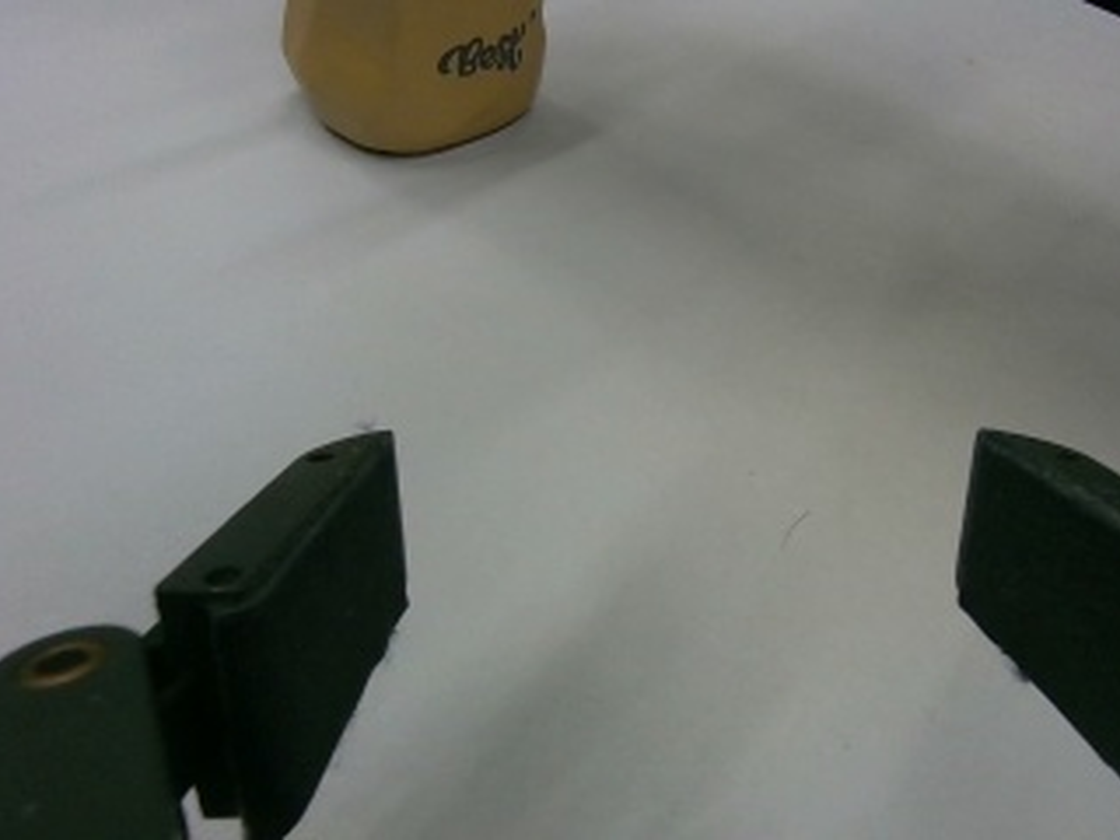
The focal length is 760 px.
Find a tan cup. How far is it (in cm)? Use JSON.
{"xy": [414, 68], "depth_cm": 22.2}
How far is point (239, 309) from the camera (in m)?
0.195
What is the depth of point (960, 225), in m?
0.280
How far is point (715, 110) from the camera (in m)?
0.302
